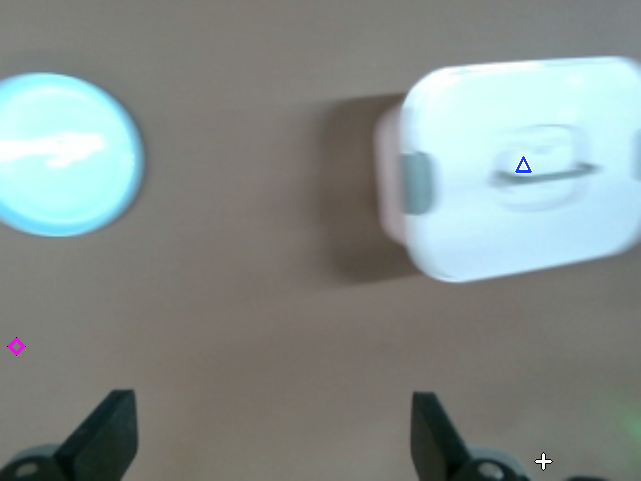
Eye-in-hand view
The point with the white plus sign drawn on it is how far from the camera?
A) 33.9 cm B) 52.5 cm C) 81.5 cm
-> C) 81.5 cm
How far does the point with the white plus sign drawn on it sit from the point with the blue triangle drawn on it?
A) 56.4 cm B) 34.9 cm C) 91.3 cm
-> A) 56.4 cm
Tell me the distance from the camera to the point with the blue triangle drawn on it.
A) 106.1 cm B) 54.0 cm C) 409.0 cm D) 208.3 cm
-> B) 54.0 cm
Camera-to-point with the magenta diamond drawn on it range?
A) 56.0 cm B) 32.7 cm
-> A) 56.0 cm
